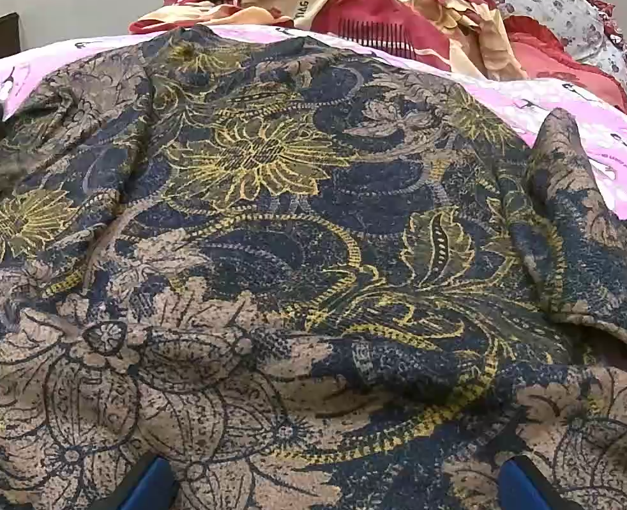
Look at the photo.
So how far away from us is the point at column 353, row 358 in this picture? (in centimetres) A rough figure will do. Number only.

11

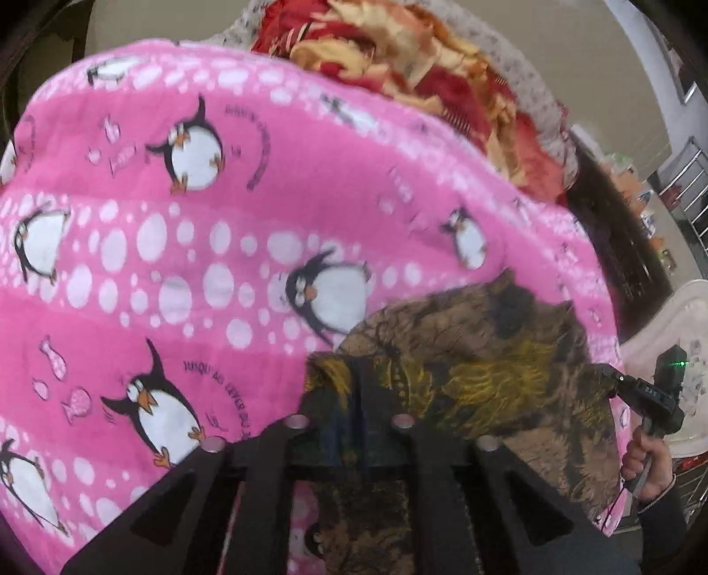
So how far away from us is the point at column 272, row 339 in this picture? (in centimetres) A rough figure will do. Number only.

13

